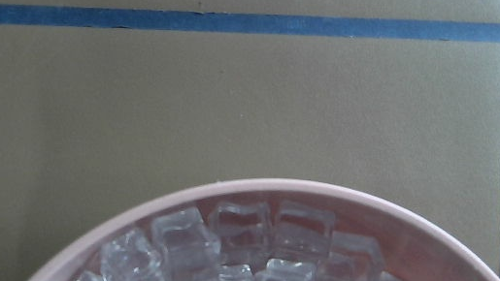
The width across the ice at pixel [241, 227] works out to 2 cm.
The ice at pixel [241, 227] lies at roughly 19 cm from the camera.
